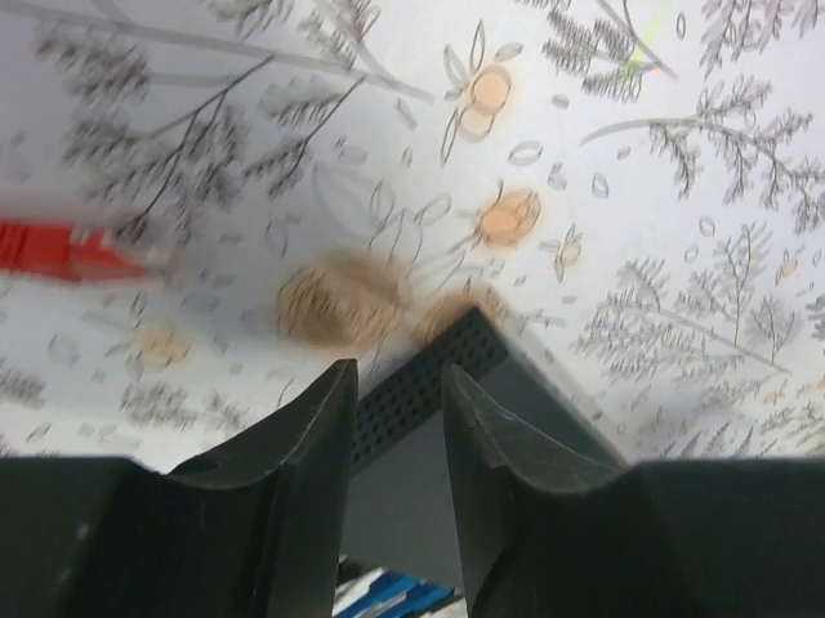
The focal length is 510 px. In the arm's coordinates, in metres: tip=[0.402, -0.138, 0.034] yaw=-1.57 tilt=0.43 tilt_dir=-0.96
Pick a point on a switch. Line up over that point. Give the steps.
Switch: at (529, 399)
Where the gripper would land: (379, 340)
Offset right in the picture: about 0.042 m
Offset up in the picture: about -0.018 m
Picture right, in the arm's axes = (cos(yaw), sin(yaw)) = (cos(-1.57), sin(-1.57)) = (0.001, -1.000)
Picture up, in the arm's axes = (-sin(yaw), cos(yaw)) = (1.000, 0.001)
Move = offset right * picture right + offset up * picture up = 0.042 * (0.001, -1.000) + (-0.018) * (1.000, 0.001) = (-0.018, -0.042) m
Target = tip + move = (0.402, -0.138) + (-0.018, -0.042) = (0.384, -0.180) m
Length of the move = sqrt((-0.018)^2 + (-0.042)^2) = 0.046 m
Lined up to begin with (within 0.02 m)? 0.046 >= 0.02, so no
